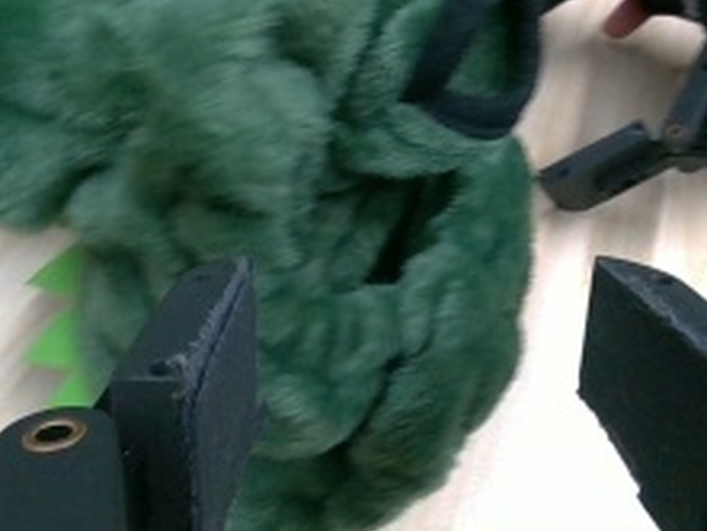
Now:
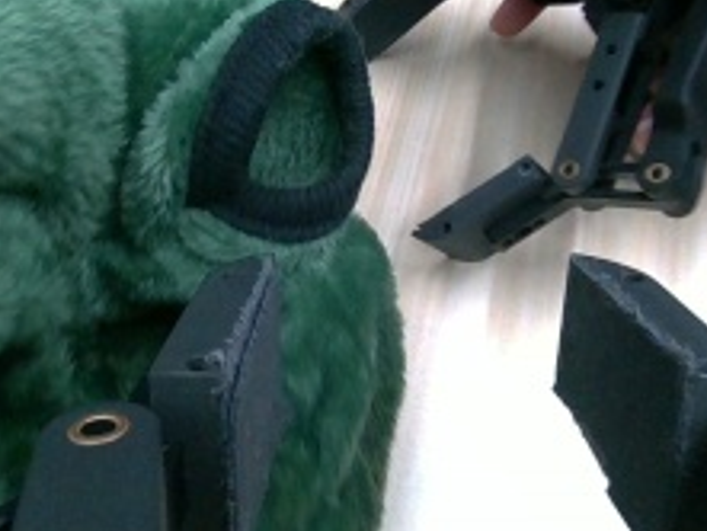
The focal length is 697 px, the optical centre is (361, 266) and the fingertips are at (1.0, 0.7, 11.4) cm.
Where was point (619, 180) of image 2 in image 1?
out of view
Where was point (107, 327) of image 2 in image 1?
[320, 193]
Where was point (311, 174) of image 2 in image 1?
[489, 92]
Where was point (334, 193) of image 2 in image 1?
[506, 107]
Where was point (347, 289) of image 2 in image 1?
[501, 188]
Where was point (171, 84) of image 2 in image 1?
[405, 5]
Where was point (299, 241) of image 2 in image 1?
[479, 137]
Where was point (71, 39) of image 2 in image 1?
out of view
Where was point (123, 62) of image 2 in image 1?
out of view
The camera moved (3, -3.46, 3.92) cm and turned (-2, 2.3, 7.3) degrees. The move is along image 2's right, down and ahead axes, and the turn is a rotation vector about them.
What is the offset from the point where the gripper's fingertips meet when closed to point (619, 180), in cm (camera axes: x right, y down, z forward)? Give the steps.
In image 1: out of view, so can't triangulate
Depth ≈ 17.7 cm
Right of the camera = (x - centre x) × depth / focal length = (619 - 361) × 17.7 / 697 = 6.6 cm
Down from the camera = (y - centre y) × depth / focal length = (180 - 266) × 17.7 / 697 = -2.2 cm
From the fingertips = (right, down, depth) - fingertips = (6.6, -2.2, 17.7) - (1.0, 0.7, 11.4) = (5.6, -2.9, 6.3) cm
Between the fingers? no
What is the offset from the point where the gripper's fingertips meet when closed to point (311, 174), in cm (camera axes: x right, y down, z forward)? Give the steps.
In image 1: (489, 92)
Lens distortion: small
With the camera's turn undone = (489, 92) rotated by (2, -2.3, -7.3) degrees = (437, 54)
Shift in x = 437 - 311 = 126 px
Pixels from centre = 437 - 361 = 76 px
Depth = (focal length × move right - pixels from centre × move ahead) / shift = (697 × 3 - 76 × 3.92) / 126 = (2091 - 297.92) / 126 = 1793.08 / 126 = 14.2 cm
Right of the camera = (x - centre x) × depth / focal length = (311 - 361) × 14.2 / 697 = -1.0 cm
Down from the camera = (y - centre y) × depth / focal length = (174 - 266) × 14.2 / 697 = -1.9 cm
From the fingertips = (right, down, depth) - fingertips = (-1.0, -1.9, 14.2) - (1.0, 0.7, 11.4) = (-2.0, -2.6, 2.8) cm
Between the fingers? no
